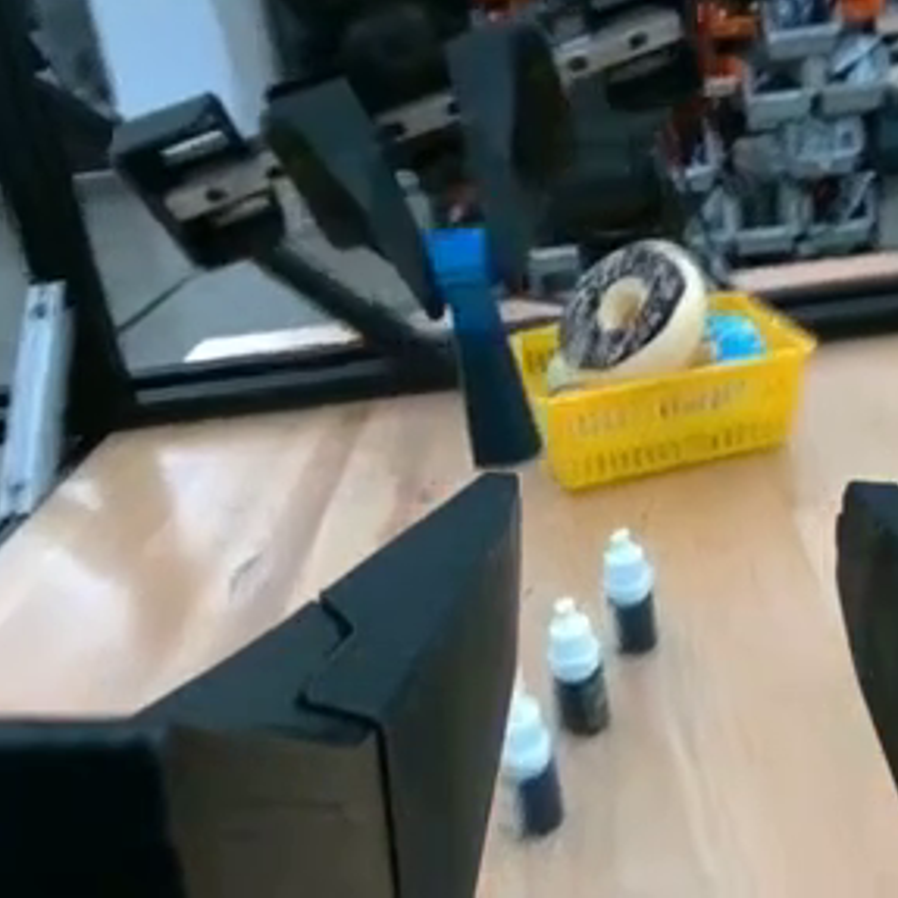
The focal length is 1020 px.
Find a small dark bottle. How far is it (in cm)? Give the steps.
Pixel: (567, 642)
Edges: (564, 598), (587, 734)
Apparent span = sqrt((587 - 564)^2 + (734 - 598)^2) = 138 px
Real span: about 4.8 cm
Depth = focal length * real span / apparent span = 1020 * 4.8 / 138 = 35.5 cm
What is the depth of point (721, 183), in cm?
229.9
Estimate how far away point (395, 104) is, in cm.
31.6
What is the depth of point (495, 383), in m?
0.27
